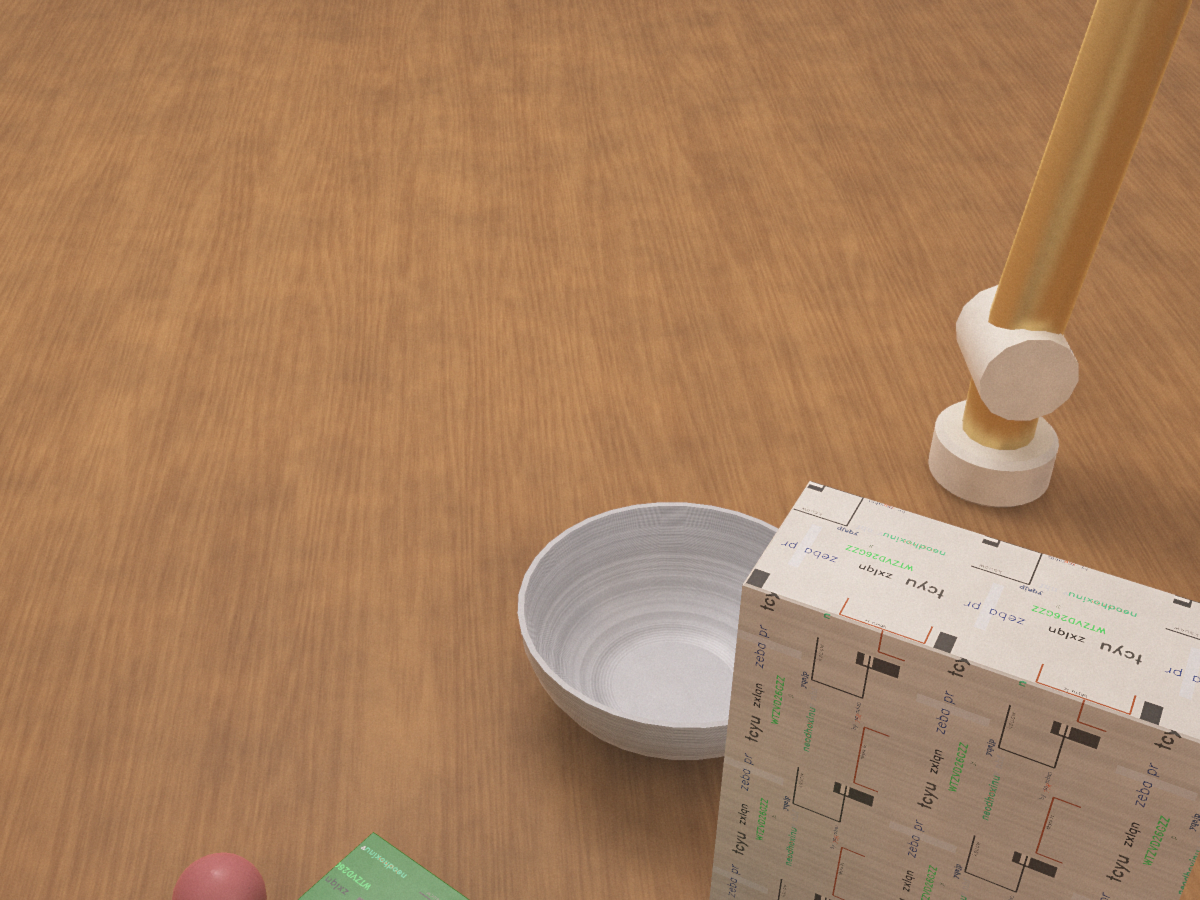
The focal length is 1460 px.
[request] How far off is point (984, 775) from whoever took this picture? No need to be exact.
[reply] 490 mm
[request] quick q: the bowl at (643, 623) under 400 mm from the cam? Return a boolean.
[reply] false
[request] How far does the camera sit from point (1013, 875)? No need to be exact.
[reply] 509 mm
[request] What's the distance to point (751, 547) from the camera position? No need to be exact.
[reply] 782 mm
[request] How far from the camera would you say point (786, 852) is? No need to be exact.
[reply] 560 mm
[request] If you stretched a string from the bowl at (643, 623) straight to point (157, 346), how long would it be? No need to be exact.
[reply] 431 mm
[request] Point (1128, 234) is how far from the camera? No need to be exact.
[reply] 1168 mm
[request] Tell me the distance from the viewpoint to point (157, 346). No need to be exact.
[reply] 1010 mm
